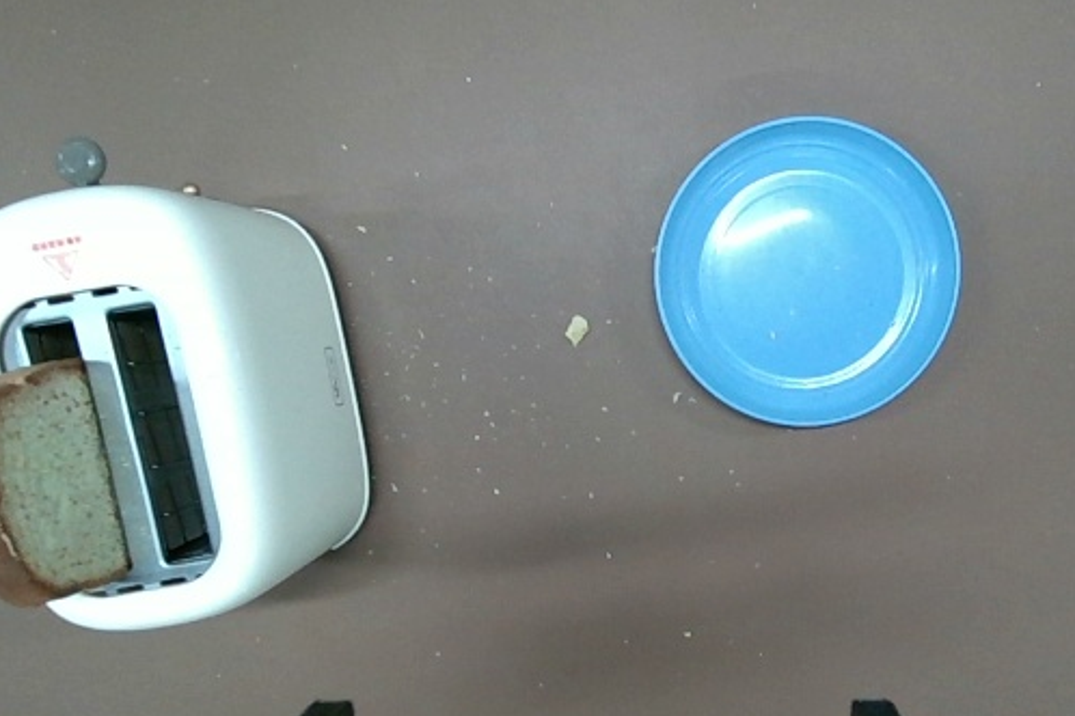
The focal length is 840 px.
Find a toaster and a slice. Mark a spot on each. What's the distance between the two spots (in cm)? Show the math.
Toaster: pixel (193, 305), depth ~ 40.3 cm
Slice: pixel (39, 512), depth ~ 36.3 cm
Difference across the image ~ 10.6 cm
Depth difference = 40.3 - 36.3 = 4.0 cm
Distance = sqrt(difference across the image**2 + depth difference**2) = sqrt(10.6**2 + 4.0**2) = 11.3 cm
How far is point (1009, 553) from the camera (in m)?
0.586
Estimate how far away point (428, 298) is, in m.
0.562
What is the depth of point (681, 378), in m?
0.570
